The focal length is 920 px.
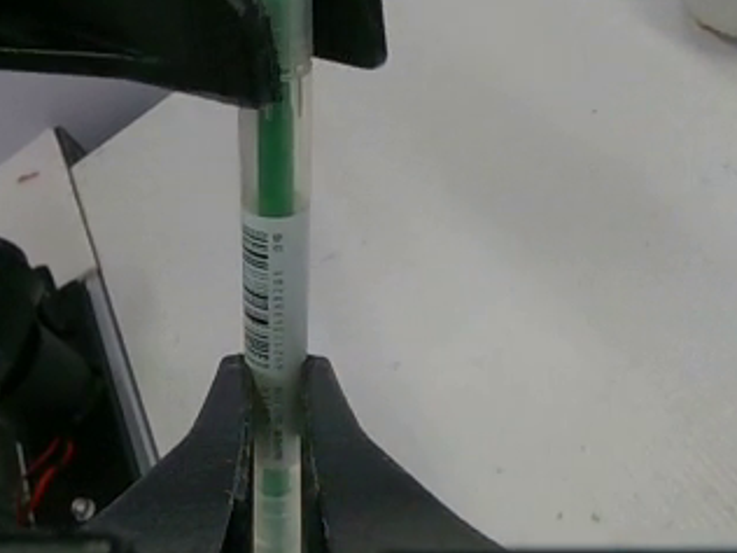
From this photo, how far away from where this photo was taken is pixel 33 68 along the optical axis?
13.9 cm

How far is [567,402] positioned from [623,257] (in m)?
0.084

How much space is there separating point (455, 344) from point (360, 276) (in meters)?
0.082

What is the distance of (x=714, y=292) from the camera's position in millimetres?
450

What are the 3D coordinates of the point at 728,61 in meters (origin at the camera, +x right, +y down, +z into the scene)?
(0.199, -0.119, 0.521)

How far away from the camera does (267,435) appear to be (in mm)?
136

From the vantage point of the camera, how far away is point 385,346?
511 millimetres

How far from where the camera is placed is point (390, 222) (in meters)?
0.562

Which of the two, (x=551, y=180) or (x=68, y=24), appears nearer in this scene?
(x=68, y=24)

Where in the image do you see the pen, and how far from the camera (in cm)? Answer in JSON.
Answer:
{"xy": [269, 138], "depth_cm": 11.4}

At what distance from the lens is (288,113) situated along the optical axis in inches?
4.44

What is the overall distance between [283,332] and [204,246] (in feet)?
1.647

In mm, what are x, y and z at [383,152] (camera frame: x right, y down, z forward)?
(9, -80, 597)

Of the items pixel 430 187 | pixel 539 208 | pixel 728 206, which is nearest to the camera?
pixel 728 206

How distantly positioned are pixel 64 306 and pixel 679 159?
0.403 metres

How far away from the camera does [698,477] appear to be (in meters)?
0.406

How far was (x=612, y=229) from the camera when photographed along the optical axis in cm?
49.3

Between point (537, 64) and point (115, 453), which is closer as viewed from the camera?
point (115, 453)
